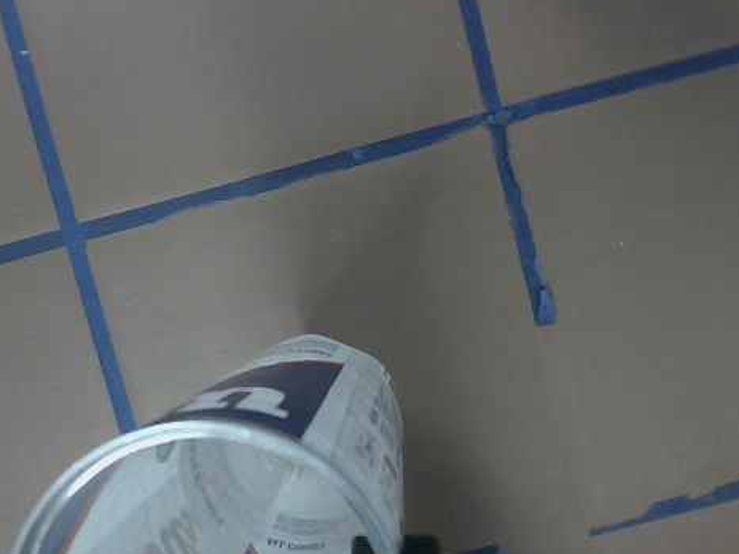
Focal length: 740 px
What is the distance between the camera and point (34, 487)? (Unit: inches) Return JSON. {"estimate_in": 16.2}
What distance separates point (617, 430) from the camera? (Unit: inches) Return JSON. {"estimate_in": 16.5}
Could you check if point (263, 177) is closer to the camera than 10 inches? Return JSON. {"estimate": false}
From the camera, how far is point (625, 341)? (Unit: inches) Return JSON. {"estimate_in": 16.5}
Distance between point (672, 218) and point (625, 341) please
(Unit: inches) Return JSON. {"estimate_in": 2.9}
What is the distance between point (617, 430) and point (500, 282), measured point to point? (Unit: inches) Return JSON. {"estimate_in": 4.2}
